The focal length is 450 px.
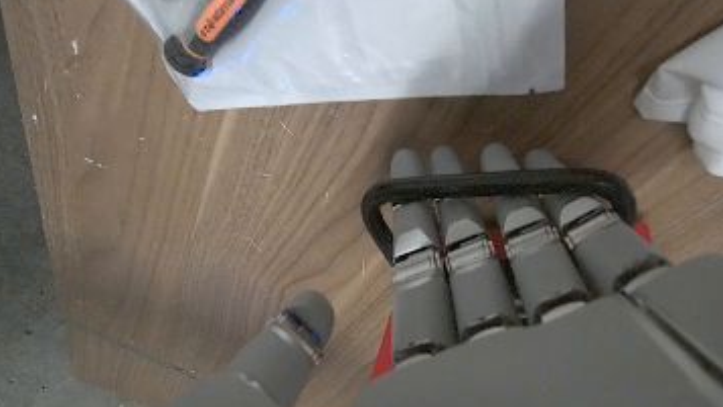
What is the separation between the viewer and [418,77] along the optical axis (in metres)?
0.177

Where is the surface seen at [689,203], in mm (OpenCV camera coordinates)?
(145, 0, 179)

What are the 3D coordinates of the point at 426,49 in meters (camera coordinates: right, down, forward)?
(0.025, -0.053, 0.168)

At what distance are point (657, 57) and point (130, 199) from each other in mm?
314

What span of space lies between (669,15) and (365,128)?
5.02 inches

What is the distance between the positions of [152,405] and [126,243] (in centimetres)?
43.3

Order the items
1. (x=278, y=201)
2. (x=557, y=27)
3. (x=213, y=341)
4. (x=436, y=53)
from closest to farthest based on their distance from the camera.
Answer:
1. (x=557, y=27)
2. (x=436, y=53)
3. (x=278, y=201)
4. (x=213, y=341)

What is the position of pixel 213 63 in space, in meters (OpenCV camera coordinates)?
(-0.063, -0.056, 0.215)

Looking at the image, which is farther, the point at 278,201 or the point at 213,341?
the point at 213,341

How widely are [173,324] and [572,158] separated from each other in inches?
15.93

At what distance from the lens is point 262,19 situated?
191mm

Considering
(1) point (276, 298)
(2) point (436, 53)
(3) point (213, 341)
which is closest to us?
(2) point (436, 53)

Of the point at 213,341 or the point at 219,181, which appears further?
the point at 213,341

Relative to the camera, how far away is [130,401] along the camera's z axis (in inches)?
28.75

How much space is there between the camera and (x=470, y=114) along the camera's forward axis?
188mm

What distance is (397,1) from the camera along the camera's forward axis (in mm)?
163

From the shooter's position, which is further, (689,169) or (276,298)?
(276,298)

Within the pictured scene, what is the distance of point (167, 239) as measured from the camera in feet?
1.150

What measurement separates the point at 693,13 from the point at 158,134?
0.840 ft

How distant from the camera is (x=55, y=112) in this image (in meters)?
0.288

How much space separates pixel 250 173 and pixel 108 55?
80 millimetres

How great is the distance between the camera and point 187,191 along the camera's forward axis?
298 mm

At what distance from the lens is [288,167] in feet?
0.824
